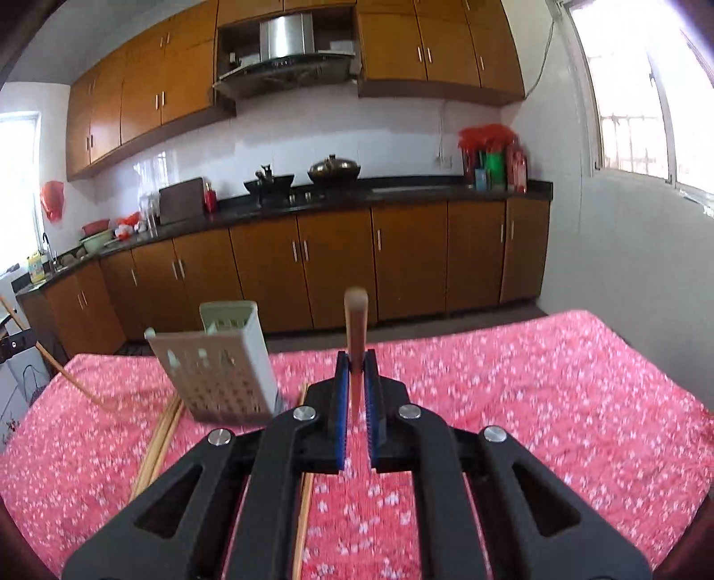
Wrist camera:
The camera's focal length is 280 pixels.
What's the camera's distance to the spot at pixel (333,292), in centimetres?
~151.8 centimetres
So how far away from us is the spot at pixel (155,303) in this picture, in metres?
~1.447 metres
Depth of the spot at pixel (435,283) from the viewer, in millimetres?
~1544 millimetres
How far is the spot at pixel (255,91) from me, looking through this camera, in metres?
~1.405 metres
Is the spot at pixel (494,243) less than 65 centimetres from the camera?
No
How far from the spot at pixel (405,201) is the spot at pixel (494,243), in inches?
~23.5 inches
